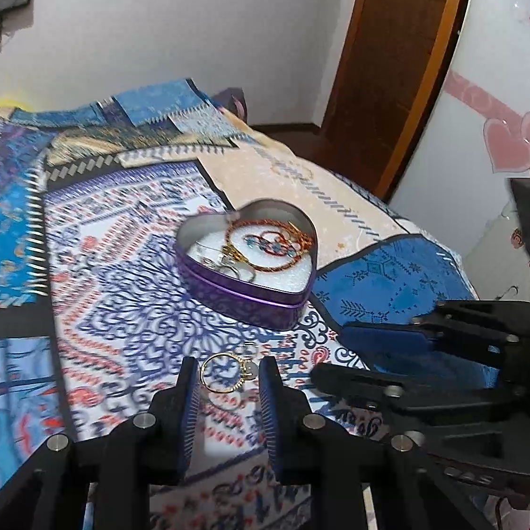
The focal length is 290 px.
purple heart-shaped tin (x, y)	[254, 302]
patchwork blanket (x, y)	[117, 291]
